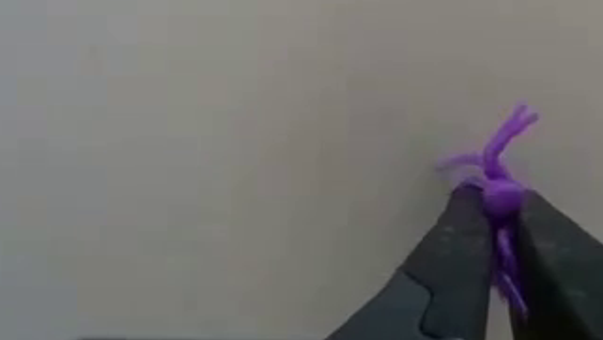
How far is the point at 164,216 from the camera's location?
0.330 ft

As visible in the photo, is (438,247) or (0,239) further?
(0,239)

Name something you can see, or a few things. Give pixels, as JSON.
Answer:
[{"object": "tiny purple spider", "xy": [500, 158]}]

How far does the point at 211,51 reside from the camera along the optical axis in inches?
3.92

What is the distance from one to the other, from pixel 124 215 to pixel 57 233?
0.01 m

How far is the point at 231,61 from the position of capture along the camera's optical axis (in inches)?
3.92

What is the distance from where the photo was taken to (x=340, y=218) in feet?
0.33

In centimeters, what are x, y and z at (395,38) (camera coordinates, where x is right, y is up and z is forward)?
(1.6, 2.2, 9.8)

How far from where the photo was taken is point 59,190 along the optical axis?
101 mm

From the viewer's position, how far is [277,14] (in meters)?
0.10

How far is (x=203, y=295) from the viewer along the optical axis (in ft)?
0.33

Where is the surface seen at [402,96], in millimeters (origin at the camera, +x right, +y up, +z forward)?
(17, 12, 99)

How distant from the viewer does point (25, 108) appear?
0.10 m

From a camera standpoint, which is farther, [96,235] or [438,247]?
[96,235]
